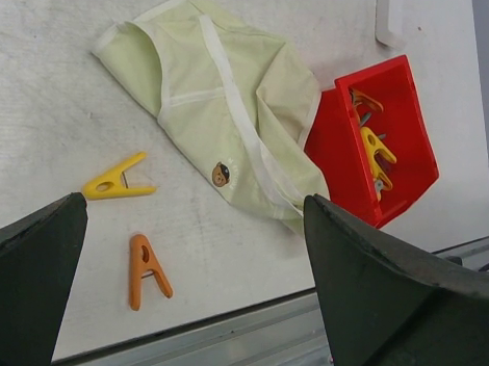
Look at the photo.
Suppose the planner flips the frame vertically. Which side, left or right, holds the red bin located at (337, 135)?
1: left
2: right
2
Would rotating the camera to the right push the yellow clothespin further from the centre of view?
1: no
2: yes
2
In a 1x2 grid whose cells are indexed by decreasing x, which cell contains the yellow clothespin, column 0 or column 1?
1: column 1
2: column 0
1
